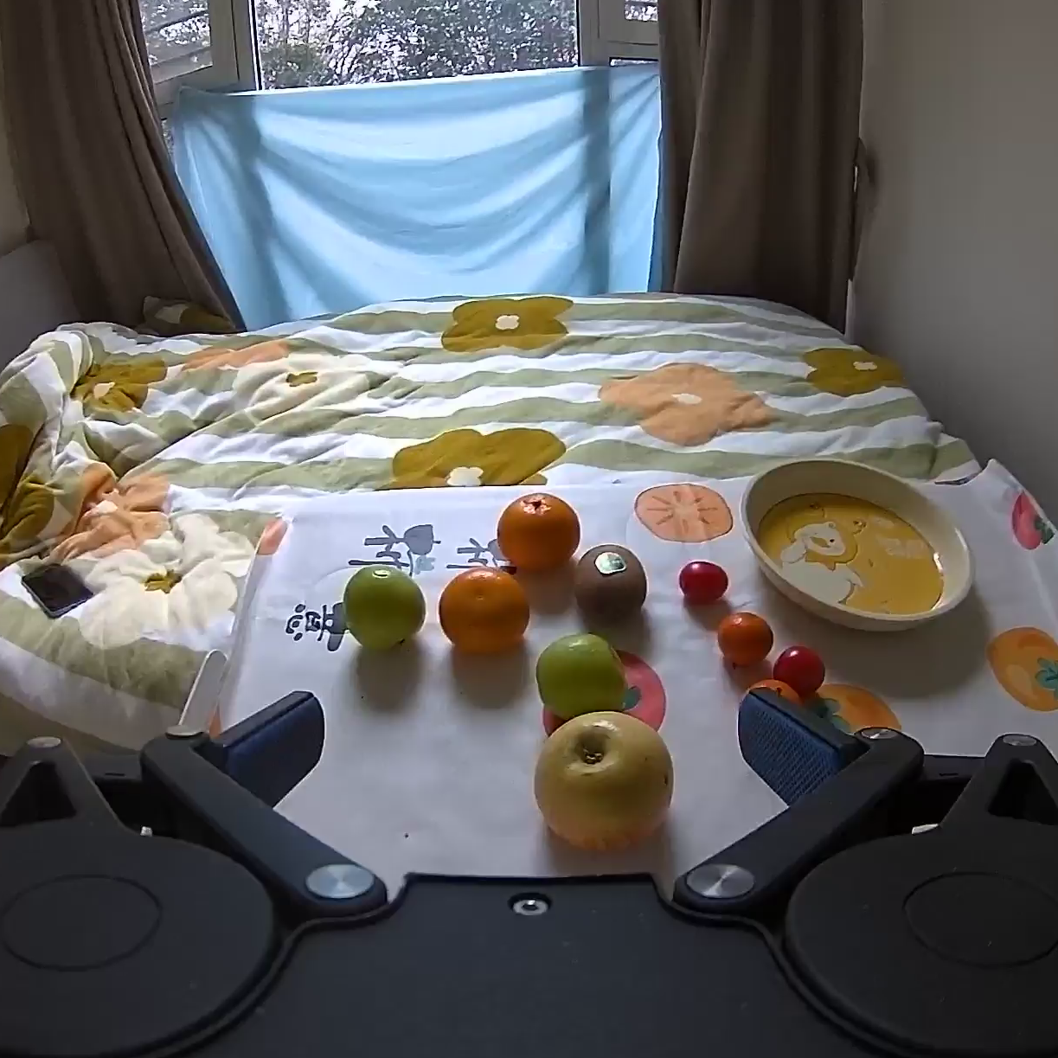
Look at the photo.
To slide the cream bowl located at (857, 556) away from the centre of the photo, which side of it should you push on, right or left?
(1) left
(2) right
(1) left
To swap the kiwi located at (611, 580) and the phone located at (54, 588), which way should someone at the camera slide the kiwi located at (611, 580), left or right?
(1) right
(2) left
(2) left
